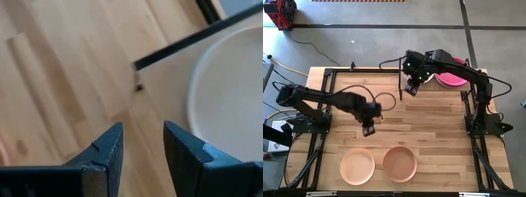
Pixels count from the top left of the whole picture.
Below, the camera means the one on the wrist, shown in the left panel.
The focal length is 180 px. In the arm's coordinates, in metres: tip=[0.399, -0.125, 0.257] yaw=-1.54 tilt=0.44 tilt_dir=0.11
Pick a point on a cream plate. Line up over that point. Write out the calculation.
Cream plate: pixel (245, 93)
Where the gripper would land: (137, 117)
Gap right in the picture ≈ 0.137 m
Gap up in the picture ≈ 0.035 m
Picture right, in the arm's axes = (cos(yaw), sin(yaw)) = (cos(-1.54), sin(-1.54)) = (0.031, -1.000)
Picture up, in the arm's axes = (-sin(yaw), cos(yaw)) = (1.000, 0.031)
Move = gap right × picture right + gap up × picture up = 0.137 × (0.031, -1.000) + 0.035 × (1.000, 0.031) = (0.039, -0.136) m
Goal = tip + move = (0.399, -0.125) + (0.039, -0.136) = (0.438, -0.261) m
Distance to move = √(0.039² + (-0.136)²) = 0.141 m
Lined up to begin with (within 0.02 m)? 0.141 ≥ 0.02, so no
